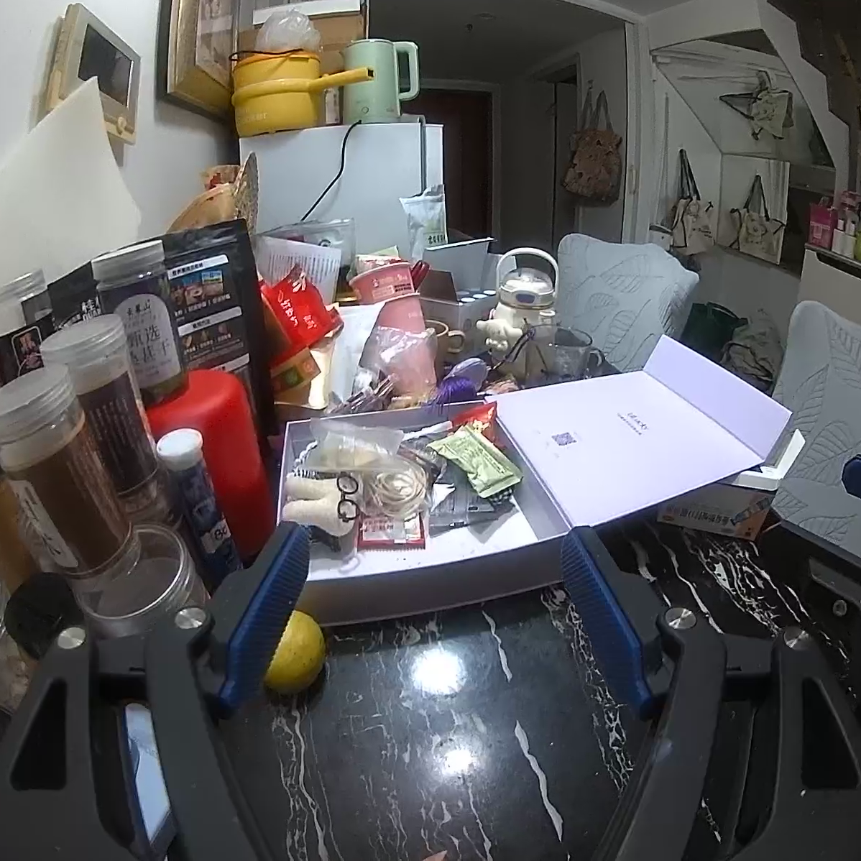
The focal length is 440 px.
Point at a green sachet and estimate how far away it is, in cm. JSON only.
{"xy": [490, 473], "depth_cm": 39.7}
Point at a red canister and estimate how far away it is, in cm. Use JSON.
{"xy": [215, 404], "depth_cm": 30.4}
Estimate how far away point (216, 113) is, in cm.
79.9
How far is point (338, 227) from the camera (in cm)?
62.3
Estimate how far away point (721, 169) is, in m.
1.738
